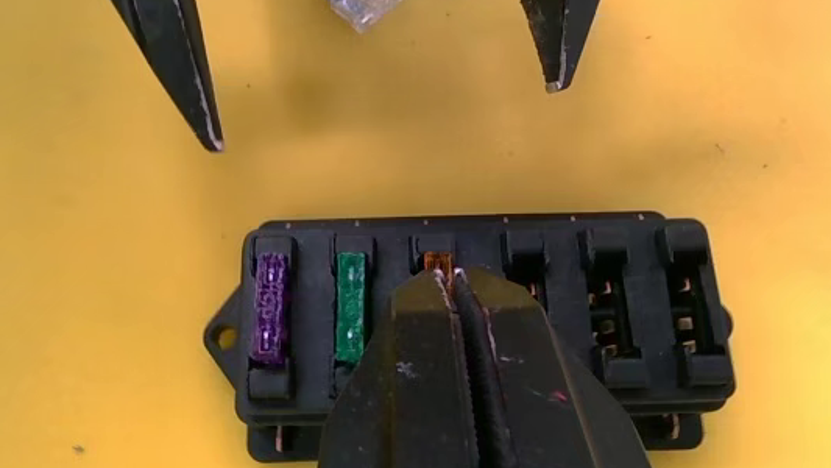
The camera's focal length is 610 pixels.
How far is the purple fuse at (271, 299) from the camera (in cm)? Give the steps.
Physical size ≈ 1.9 cm
Edges: (267, 365), (275, 253)
Size in pixels = √((275 − 267)² + (365 − 253)²) = 112 px
Depth = focal length × physical size ÷ size in pixels = 610 × 1.9 ÷ 112 = 10.3 cm
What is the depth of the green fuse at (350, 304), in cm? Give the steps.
Physical size ≈ 1.9 cm
Edges: (349, 364), (352, 253)
Size in pixels = √((352 − 349)² + (364 − 253)²) = 111 px
Depth = focal length × physical size ÷ size in pixels = 610 × 1.9 ÷ 111 = 10.4 cm
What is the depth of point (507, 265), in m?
0.11
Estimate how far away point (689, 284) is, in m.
0.11
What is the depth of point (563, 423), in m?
0.06
